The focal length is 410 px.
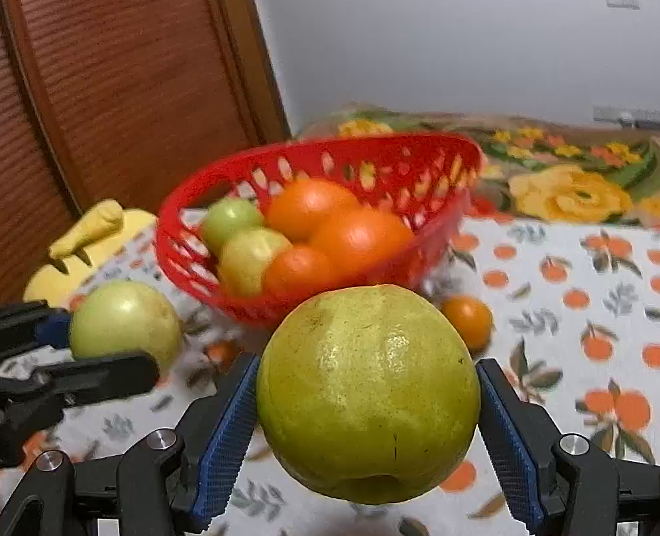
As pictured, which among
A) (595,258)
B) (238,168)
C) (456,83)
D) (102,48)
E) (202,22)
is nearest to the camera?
(595,258)

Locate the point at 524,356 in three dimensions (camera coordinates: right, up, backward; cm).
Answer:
(12.3, -5.8, -23.5)

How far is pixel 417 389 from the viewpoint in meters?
0.087

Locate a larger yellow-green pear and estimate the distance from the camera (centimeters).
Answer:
[368,399], 8.6 centimeters

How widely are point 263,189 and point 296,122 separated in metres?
2.299

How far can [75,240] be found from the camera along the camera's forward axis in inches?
28.97

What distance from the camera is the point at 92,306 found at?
0.506ft

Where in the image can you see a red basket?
[193,273]

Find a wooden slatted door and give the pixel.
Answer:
(14, 48)

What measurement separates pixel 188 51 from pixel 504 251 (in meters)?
1.168

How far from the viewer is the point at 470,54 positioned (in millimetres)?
1774

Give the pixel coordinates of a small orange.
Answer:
(468,322)

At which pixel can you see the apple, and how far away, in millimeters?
[124,319], 150 millimeters

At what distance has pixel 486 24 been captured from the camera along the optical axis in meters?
1.627

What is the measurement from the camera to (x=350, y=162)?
0.384 meters

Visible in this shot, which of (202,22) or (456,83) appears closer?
(202,22)

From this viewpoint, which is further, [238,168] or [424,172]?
[238,168]

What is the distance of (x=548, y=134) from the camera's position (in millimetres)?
1110

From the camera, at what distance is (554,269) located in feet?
0.941

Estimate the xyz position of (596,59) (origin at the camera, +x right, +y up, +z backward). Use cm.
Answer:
(126.0, 100.7, -146.4)

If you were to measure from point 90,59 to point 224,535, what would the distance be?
3.490ft

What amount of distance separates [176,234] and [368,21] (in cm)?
205.6
